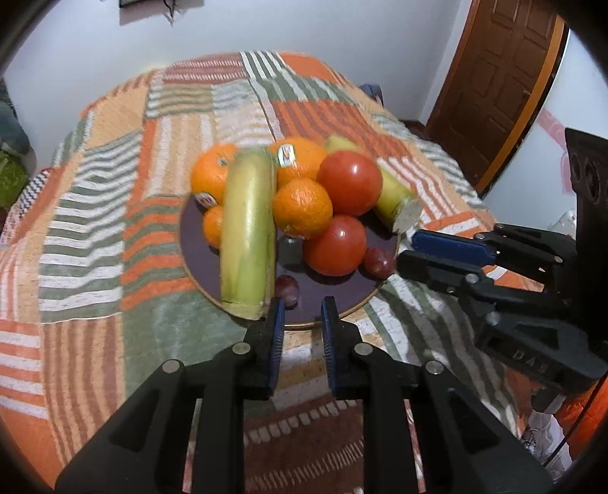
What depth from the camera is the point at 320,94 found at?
370mm

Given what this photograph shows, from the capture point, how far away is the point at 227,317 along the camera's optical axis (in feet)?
0.503

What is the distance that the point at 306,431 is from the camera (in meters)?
0.109

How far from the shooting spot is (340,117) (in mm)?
339

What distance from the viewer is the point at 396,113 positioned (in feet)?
5.524

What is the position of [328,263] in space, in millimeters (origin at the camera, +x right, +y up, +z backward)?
(16, -13, -159)

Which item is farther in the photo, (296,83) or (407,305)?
(296,83)

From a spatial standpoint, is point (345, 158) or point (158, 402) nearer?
point (158, 402)

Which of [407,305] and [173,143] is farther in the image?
[173,143]

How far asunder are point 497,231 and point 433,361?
12.0 cm

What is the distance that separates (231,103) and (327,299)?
1.210 ft

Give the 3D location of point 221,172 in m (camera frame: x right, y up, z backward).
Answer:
(-0.066, 0.058, -0.173)

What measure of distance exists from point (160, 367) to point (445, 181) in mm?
359

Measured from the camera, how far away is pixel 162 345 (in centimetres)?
13.1

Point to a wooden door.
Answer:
(498, 83)

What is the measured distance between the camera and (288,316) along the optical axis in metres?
0.151

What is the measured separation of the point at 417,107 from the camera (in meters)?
1.699

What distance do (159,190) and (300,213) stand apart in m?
0.173

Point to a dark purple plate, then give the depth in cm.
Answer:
[309, 296], 16.5 cm
